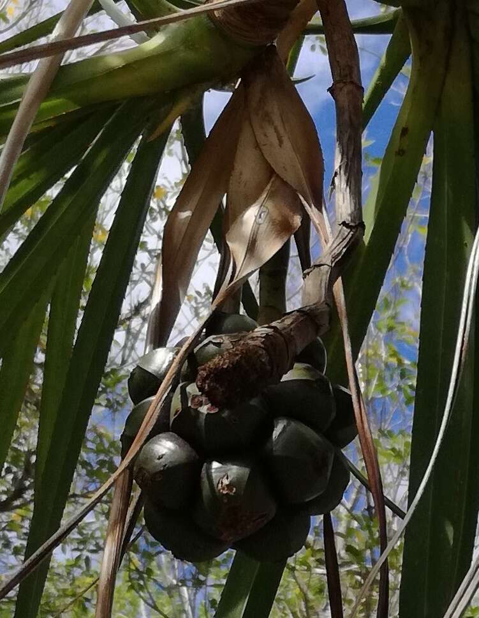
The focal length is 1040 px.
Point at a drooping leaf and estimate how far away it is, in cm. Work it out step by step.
Pixel: (393, 179)
Opposite edges: (337, 381), (442, 3)
Size in pixels = √((442 − 337)² + (381 − 3)²) = 392 px
Physical size ≈ 35.2 cm
Depth = focal length × physical size ÷ size in pixels = 1040 × 35.2 ÷ 392 = 93.4 cm
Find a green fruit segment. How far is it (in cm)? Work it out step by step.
Pixel: (215, 422)
Opposite edges: (171, 413), (261, 431)
Size in pixels = √((261 − 171)² + (431 − 413)²) = 92 px
Physical size ≈ 5.8 cm
Depth = focal length × physical size ÷ size in pixels = 1040 × 5.8 ÷ 92 = 65.6 cm
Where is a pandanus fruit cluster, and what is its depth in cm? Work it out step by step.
Pixel: (240, 454)
Opposite edges: (138, 483), (353, 420)
Size in pixels = √((353 − 138)² + (483 − 420)²) = 224 px
Physical size ≈ 14.2 cm
Depth = focal length × physical size ÷ size in pixels = 1040 × 14.2 ÷ 224 = 65.9 cm
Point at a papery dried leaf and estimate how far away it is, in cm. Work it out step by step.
Pixel: (196, 211)
Opposite edges: (158, 339), (240, 86)
Size in pixels = √((240 − 158)² + (339 − 86)²) = 266 px
Physical size ≈ 22.0 cm
Depth = focal length × physical size ÷ size in pixels = 1040 × 22.0 ÷ 266 = 86.0 cm
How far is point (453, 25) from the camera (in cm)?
95.2
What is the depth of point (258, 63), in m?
0.904
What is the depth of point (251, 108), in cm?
87.9
